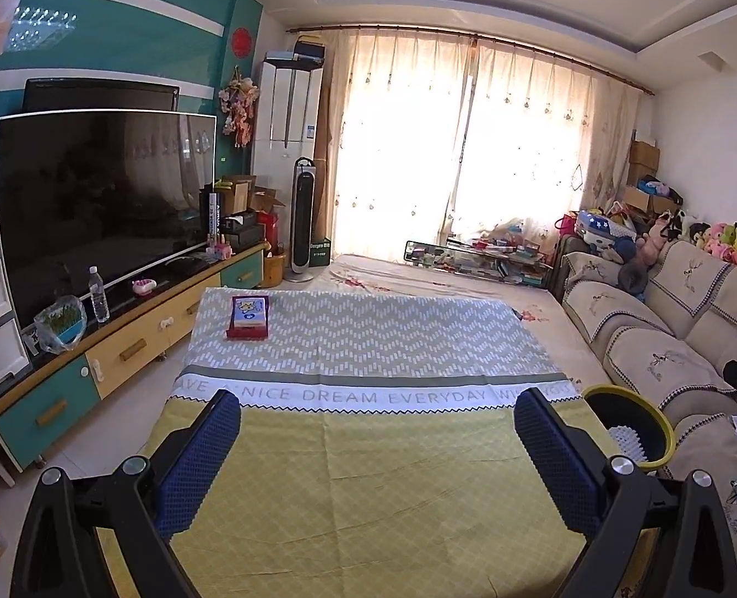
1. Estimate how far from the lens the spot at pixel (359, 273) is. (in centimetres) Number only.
249
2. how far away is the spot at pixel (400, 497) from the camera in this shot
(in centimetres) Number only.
30
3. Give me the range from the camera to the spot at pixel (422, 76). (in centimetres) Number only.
252
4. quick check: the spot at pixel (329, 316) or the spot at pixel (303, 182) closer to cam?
spot at pixel (329, 316)
